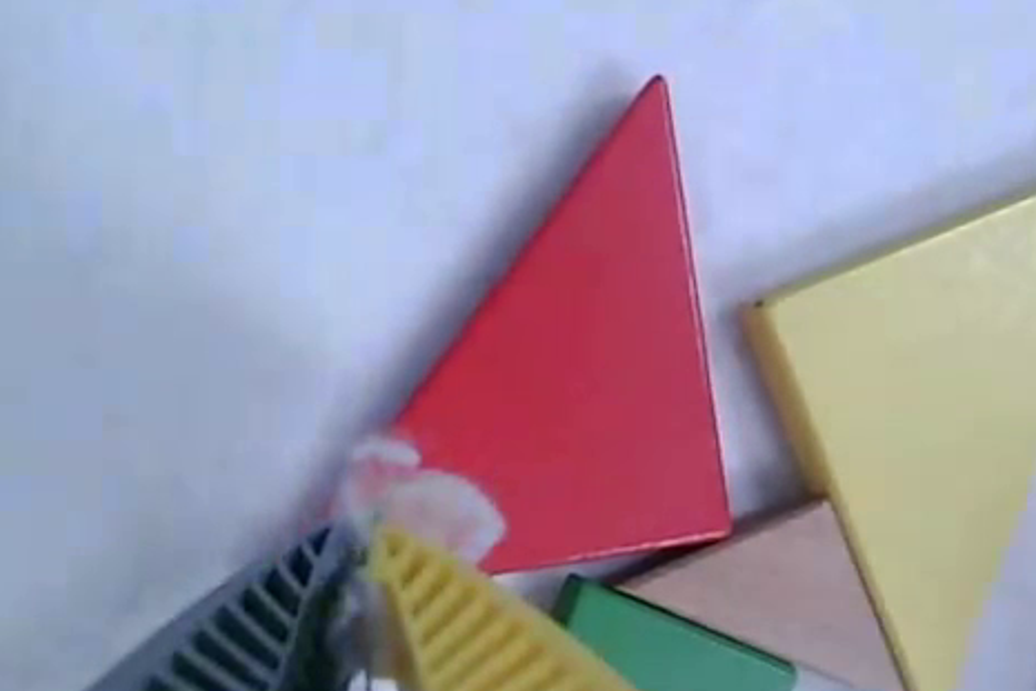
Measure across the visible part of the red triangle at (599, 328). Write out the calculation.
True span ≈ 3.7 cm
Opposite edges: (443, 352), (700, 314)
Span in pixels = √((700 - 443)² + (352 - 314)²) = 260 px
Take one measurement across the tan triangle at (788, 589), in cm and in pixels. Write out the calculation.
True span ≈ 2.3 cm
Opposite edges: (764, 648), (826, 501)
Span in pixels = √((826 - 764)² + (648 - 501)²) = 160 px
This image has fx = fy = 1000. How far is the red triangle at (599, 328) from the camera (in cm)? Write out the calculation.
Distance = focal length × true span / span in pixels = 1000 × 3.7 / 260 = 14.2 cm
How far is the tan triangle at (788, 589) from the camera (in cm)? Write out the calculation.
Distance = focal length × true span / span in pixels = 1000 × 2.3 / 160 = 14.4 cm
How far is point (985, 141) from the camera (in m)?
0.156
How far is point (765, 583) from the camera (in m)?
0.144
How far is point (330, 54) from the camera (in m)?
0.148
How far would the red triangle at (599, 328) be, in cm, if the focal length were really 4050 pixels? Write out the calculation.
Distance = focal length × true span / span in pixels = 4050 × 3.7 / 260 = 57.6 cm
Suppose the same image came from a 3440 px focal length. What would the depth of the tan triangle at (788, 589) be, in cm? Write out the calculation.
Distance = focal length × true span / span in pixels = 3440 × 2.3 / 160 = 49.4 cm
